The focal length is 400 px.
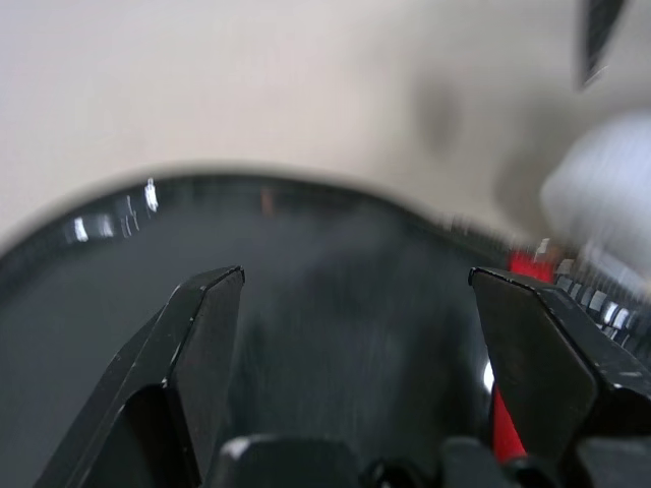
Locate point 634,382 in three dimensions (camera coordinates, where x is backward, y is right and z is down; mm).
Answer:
(-57, 45, 20)

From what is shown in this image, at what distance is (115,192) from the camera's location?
17.1cm

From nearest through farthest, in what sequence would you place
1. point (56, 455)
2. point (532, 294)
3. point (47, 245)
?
1. point (56, 455)
2. point (532, 294)
3. point (47, 245)

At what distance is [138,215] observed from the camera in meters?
0.17

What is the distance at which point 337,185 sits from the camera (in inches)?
7.09

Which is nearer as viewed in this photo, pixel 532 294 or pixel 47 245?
pixel 532 294

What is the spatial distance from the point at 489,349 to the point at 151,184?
149 millimetres

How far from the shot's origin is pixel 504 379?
8.5 centimetres

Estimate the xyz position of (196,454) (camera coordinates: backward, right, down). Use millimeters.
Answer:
(-65, -21, 34)

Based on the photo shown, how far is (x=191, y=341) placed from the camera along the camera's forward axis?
6.6 cm

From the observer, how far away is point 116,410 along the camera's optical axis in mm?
55

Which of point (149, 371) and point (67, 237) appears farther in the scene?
point (67, 237)

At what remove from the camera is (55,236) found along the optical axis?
0.522 feet

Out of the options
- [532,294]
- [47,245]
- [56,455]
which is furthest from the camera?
[47,245]

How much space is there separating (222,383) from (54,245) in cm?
12.0

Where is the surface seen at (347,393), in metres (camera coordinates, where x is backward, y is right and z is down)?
(-0.112, 0.006, 0.041)

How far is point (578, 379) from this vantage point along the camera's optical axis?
0.06 metres

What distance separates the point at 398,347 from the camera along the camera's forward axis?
119 mm

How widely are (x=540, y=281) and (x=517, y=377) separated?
0.02 metres

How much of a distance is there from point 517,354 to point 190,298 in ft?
0.21

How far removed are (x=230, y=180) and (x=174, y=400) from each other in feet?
0.41
